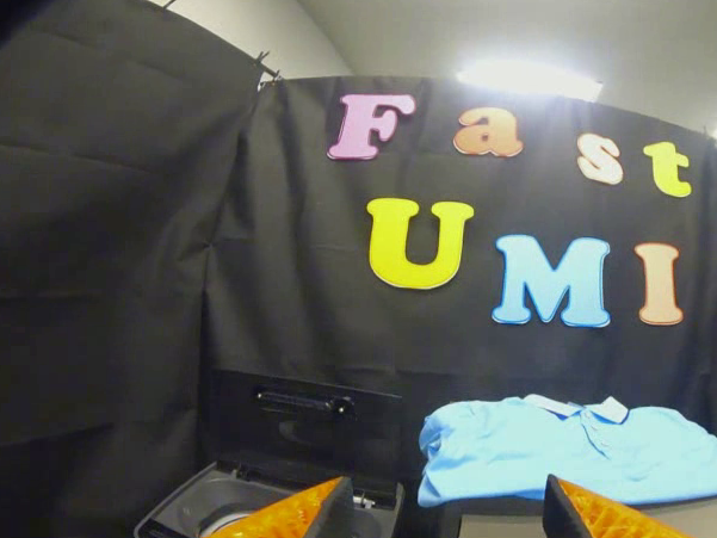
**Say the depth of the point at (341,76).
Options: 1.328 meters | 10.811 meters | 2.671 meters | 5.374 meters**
1.328 meters

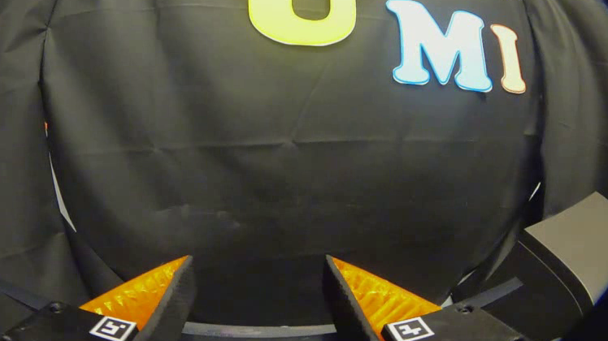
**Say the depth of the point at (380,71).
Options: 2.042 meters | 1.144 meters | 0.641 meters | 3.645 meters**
0.641 meters

